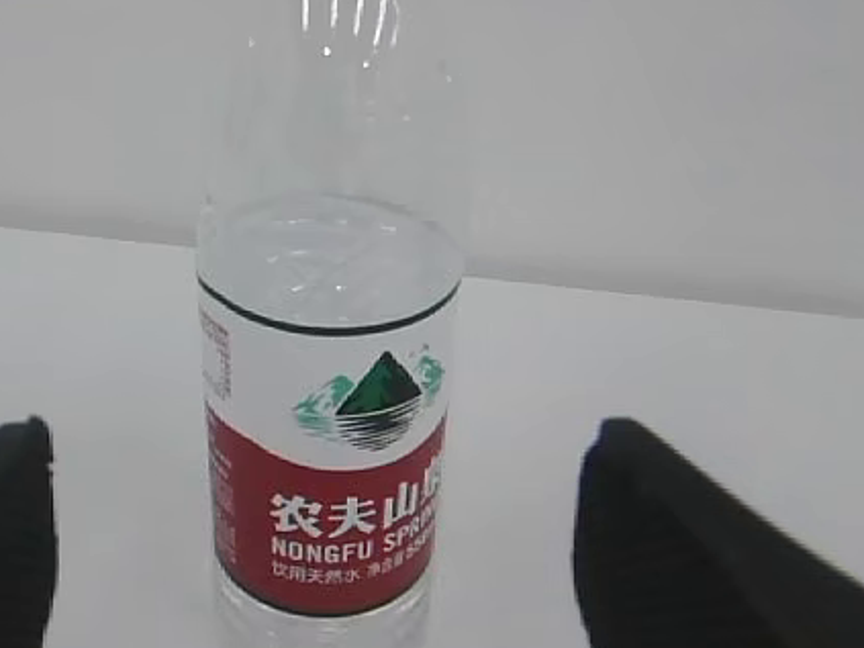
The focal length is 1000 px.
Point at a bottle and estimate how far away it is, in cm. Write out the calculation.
Pixel: (329, 260)
Edge pixels: (199, 253), (460, 253)
Size in the image = 460 - 199 = 261 px
Actual size: about 6.0 cm
Distance = focal length * actual size / size in the image = 1000 * 6.0 / 261 = 23.0 cm
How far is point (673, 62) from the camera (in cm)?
43.6
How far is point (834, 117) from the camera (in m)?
0.437
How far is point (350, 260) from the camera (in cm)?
21.4
